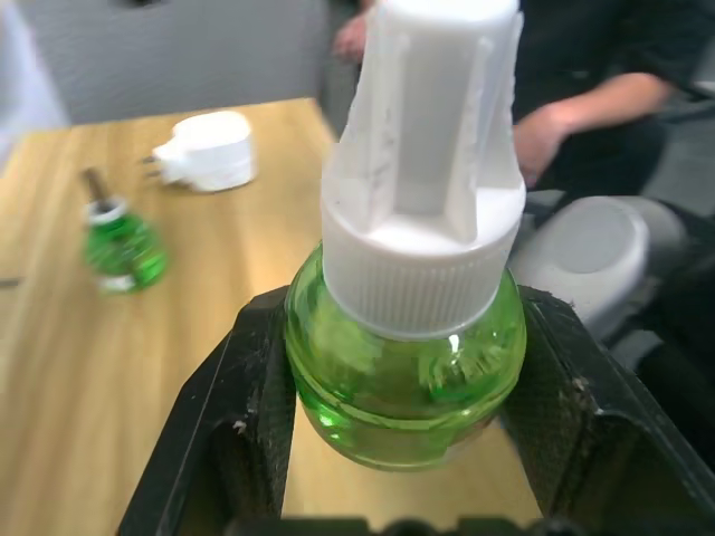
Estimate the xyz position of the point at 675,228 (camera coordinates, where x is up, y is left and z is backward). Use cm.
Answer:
(2.1, -20.5, -27.9)

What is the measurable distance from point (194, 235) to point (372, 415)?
0.282 meters

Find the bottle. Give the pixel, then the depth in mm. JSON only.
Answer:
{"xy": [403, 369], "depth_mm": 61}

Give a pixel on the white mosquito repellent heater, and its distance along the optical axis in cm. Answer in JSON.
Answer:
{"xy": [206, 150], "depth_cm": 33.3}

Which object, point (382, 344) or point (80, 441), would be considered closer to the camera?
point (382, 344)

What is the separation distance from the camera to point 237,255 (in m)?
0.302

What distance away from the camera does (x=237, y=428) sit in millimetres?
58

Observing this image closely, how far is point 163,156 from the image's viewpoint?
33.1cm

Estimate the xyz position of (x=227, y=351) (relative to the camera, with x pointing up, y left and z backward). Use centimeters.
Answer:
(-1.3, 1.9, -6.7)

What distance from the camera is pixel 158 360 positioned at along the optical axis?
24.3 centimetres

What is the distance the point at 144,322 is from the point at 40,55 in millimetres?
514

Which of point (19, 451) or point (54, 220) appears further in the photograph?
point (54, 220)

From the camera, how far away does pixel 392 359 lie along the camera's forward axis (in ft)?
0.201

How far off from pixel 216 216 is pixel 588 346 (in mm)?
305

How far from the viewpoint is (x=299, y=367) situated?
0.228 feet

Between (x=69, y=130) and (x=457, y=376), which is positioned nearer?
(x=457, y=376)

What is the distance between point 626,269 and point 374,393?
0.888ft

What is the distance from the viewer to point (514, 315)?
0.222 feet

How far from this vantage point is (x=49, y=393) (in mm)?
229
